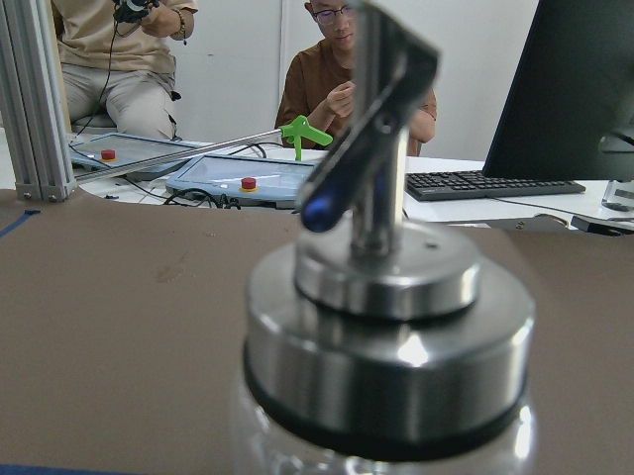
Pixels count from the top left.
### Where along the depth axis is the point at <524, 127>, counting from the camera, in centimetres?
66.8 centimetres.

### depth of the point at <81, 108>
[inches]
60.5 inches.

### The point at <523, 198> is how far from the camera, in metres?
1.041 metres.

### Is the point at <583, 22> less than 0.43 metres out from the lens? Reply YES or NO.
NO.

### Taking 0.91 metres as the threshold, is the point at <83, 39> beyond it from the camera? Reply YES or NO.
YES.

